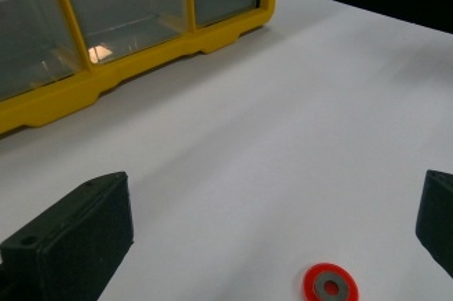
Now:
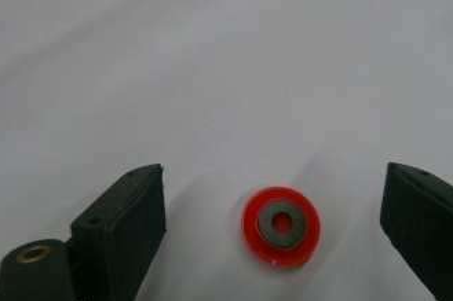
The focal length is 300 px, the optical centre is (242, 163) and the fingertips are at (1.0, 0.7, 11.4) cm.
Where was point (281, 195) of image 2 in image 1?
[330, 269]
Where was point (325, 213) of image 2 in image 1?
[361, 283]
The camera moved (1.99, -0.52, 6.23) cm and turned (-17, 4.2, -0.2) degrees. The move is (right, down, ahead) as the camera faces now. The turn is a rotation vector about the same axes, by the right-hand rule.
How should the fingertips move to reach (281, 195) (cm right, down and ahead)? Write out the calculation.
Match in image 1: (330, 269)
Lens distortion: small
Corrected for the turn = (330, 269) rotated by (17, -4.2, 0.2) degrees = (302, 175)
Disparity in x = 302 - 281 = 21 px
Pixels from centre = 302 - 242 = 60 px
Depth = (focal length × move right - pixels from centre × move ahead) / disparity = (300 × 1.99 - 60 × 6.23) / 21 = (597 - 373.8) / 21 = 223.2 / 21 = 10.6 cm
Right of the camera = (x - centre x) × depth / focal length = (281 - 242) × 10.6 / 300 = 1.4 cm
Down from the camera = (y - centre y) × depth / focal length = (195 - 163) × 10.6 / 300 = 1.1 cm
Offset = (right, down, depth) - fingertips = (1.4, 1.1, 10.6) - (1.0, 0.7, 11.4) = (0.4, 0.4, -0.8) cm
Would the fingertips close on that exact spot? yes
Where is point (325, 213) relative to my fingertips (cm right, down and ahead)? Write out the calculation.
Match in image 1: (361, 283)
Lens distortion: small
Corrected for the turn = (361, 283) rotated by (17, -4.2, 0.2) degrees = (329, 187)
Disparity in y = 187 - 213 = -26 px
Pixels from centre = 187 - 163 = 24 px
Depth = (focal length × move down - pixels from centre × move ahead) / disparity = (300 × (-0.52) - 24 × 6.23) / (-26) = (-156 - 149.52) / (-26) = -305.52 / (-26) = 11.8 cm
Right of the camera = (x - centre x) × depth / focal length = (325 - 242) × 11.8 / 300 = 3.3 cm
Down from the camera = (y - centre y) × depth / focal length = (213 - 163) × 11.8 / 300 = 2.0 cm
Offset = (right, down, depth) - fingertips = (3.3, 2.0, 11.8) - (1.0, 0.7, 11.4) = (2.3, 1.3, 0.4) cm
Would the fingertips close on that exact spot? maybe
